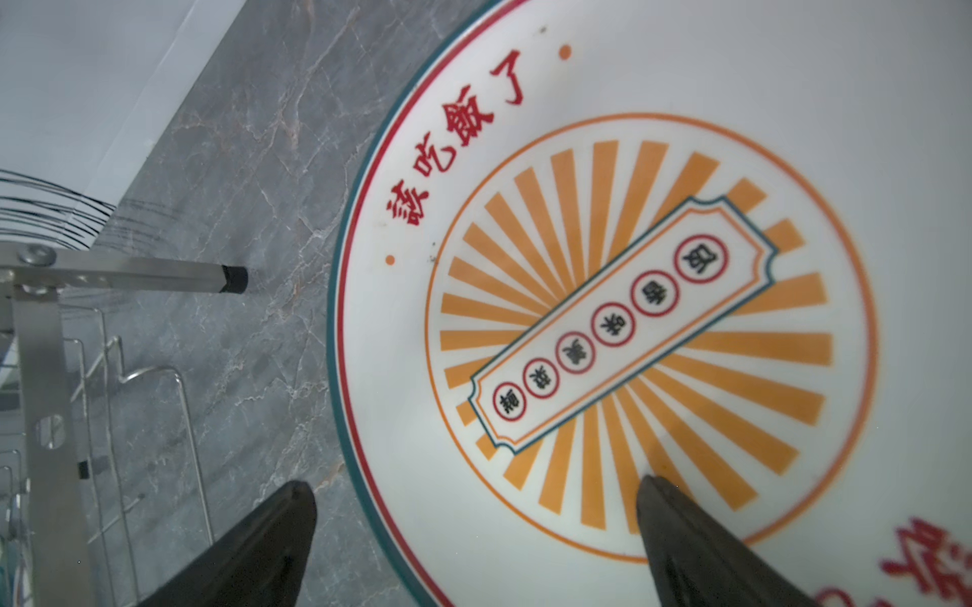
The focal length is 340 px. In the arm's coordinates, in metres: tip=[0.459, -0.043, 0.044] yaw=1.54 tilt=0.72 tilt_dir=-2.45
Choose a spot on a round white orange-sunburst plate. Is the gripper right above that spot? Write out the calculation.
Round white orange-sunburst plate: at (653, 272)
Where the gripper would land: (509, 461)
Error right in the picture ≈ 0.045 m
Error up in the picture ≈ 0.058 m
Picture right, in the arm's axes = (cos(yaw), sin(yaw)) = (cos(1.54), sin(1.54)) = (0.031, 1.000)
Picture up, in the arm's axes = (-sin(yaw), cos(yaw)) = (-1.000, 0.031)
Move = error right × picture right + error up × picture up = 0.045 × (0.031, 1.000) + 0.058 × (-1.000, 0.031) = (-0.057, 0.047) m
New position = tip + move = (0.459, -0.043) + (-0.057, 0.047) = (0.402, 0.004) m
Distance to move = √((-0.057)² + 0.047²) = 0.074 m
Lined up (within 0.02 m)? 0.074 ≥ 0.02, so no
